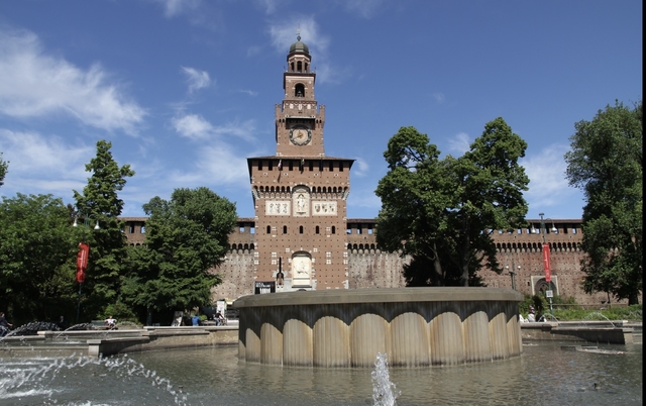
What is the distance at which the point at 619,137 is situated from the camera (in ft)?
104

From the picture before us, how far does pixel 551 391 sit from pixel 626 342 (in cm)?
906

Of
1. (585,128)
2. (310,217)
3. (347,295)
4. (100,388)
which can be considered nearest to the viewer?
(100,388)

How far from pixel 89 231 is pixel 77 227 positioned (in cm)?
132

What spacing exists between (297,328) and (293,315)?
31 centimetres

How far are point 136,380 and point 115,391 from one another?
4.37 feet

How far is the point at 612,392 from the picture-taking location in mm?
8203

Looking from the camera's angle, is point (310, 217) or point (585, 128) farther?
point (310, 217)

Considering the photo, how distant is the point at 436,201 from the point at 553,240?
3087cm

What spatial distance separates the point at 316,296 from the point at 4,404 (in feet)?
19.7

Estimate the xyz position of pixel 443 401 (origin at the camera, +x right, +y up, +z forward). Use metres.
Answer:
(1.80, -2.96, 7.66)

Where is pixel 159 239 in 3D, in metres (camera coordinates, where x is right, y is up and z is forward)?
(-10.45, -2.36, 32.94)

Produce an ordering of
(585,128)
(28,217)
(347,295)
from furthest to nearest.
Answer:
(585,128) → (28,217) → (347,295)

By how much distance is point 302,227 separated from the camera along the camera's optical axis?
46906mm

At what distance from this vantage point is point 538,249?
5575 centimetres

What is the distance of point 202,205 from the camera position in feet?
136

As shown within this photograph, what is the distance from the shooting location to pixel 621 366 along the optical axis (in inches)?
434

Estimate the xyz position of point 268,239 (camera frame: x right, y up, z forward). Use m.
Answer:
(-4.88, -3.33, 46.41)

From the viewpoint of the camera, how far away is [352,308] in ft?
37.0

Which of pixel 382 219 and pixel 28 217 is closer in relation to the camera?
pixel 28 217

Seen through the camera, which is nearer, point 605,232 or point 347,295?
point 347,295

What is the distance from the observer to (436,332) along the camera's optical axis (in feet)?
37.0

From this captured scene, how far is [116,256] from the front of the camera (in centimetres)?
3312
